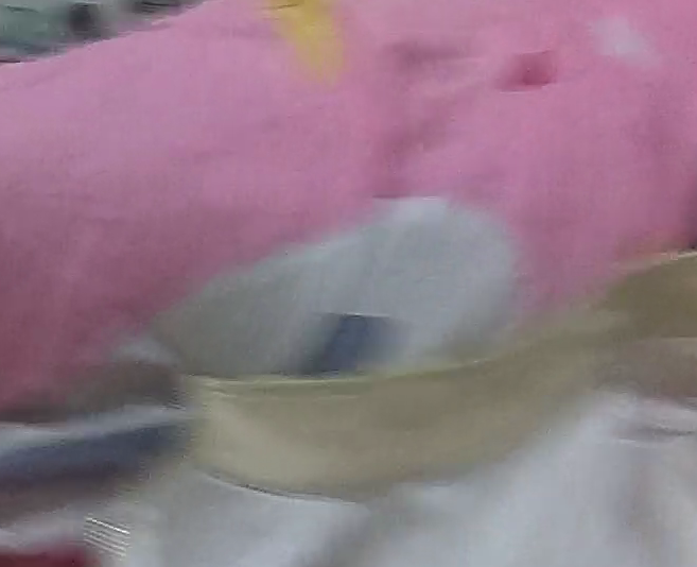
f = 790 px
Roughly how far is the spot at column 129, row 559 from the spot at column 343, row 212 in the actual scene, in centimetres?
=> ~20.3 centimetres.
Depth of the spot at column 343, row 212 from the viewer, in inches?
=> ~15.9 inches.
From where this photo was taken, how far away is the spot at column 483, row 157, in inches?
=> ~18.7 inches.
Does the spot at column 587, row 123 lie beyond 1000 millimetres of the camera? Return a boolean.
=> False
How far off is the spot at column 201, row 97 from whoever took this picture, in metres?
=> ~0.409 metres.
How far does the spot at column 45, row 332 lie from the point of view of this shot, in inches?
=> ~13.8 inches.
